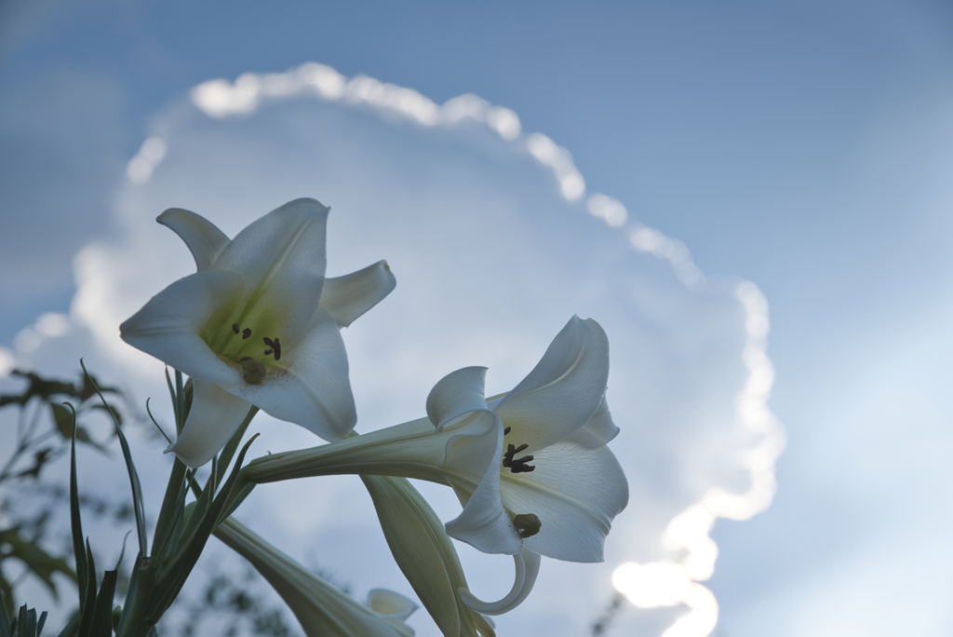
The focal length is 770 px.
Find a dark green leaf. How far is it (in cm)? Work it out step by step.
Pixel: (77, 519)
Edge pixels: (68, 402), (81, 606)
Size in the image = sqrt((81 - 68)^2 + (606 - 402)^2) = 204 px
Actual size ≈ 8.3 cm
Depth = focal length * actual size / size in the image = 770 * 8.3 / 204 = 31.3 cm
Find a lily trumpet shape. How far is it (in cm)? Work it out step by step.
Pixel: (503, 454)
Edge pixels: (243, 471), (606, 448)
Size in the image = sqrt((606 - 243)^2 + (471 - 448)^2) = 364 px
Actual size ≈ 15.7 cm
Depth = focal length * actual size / size in the image = 770 * 15.7 / 364 = 33.2 cm
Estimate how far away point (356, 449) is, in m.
0.335
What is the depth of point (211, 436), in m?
0.307
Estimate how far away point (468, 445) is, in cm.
30.5
